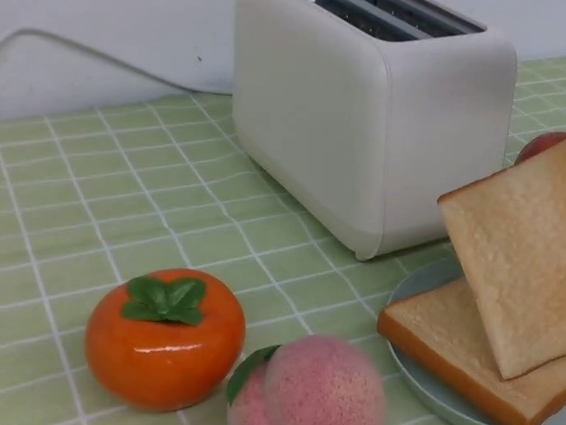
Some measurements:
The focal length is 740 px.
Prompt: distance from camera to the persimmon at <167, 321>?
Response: ~39.6 centimeters

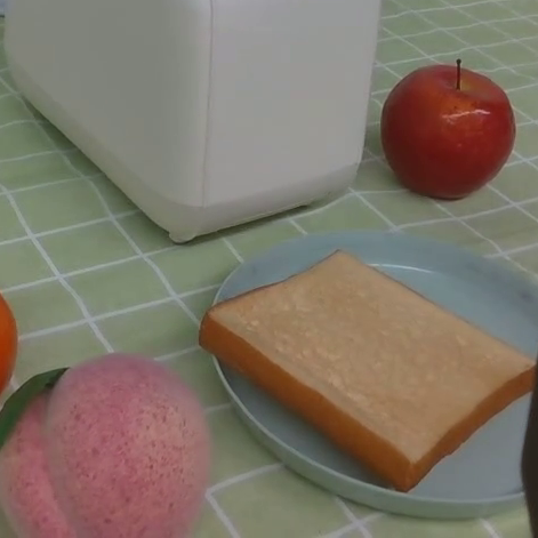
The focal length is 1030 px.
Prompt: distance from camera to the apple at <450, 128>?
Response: ~60.1 centimeters

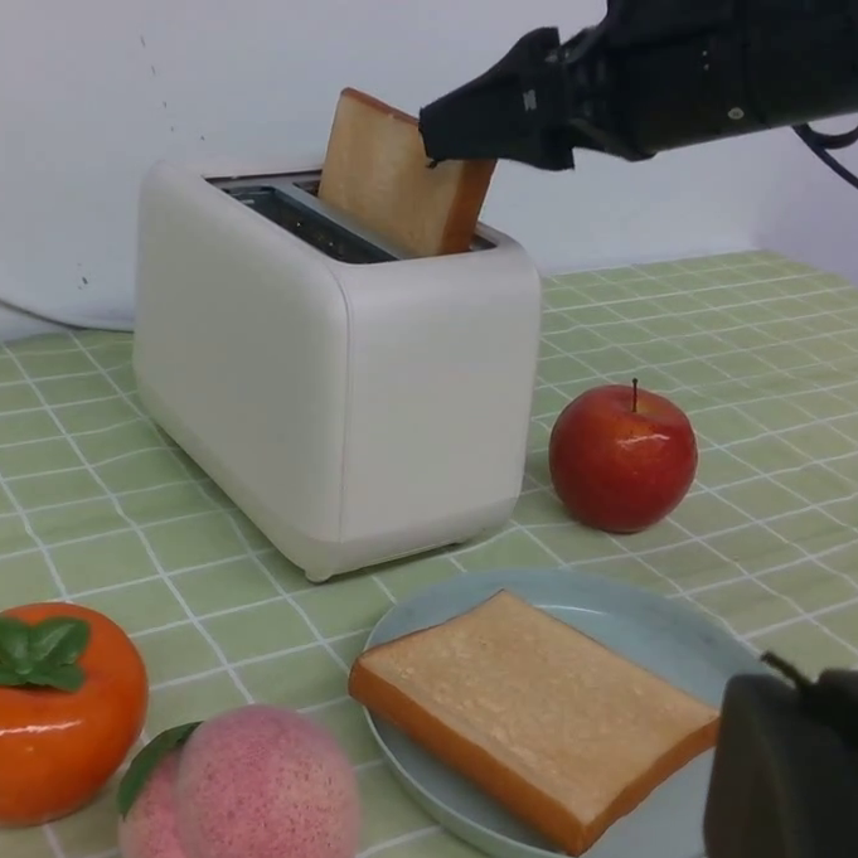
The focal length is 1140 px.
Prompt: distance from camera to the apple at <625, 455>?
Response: ~60.1 centimeters

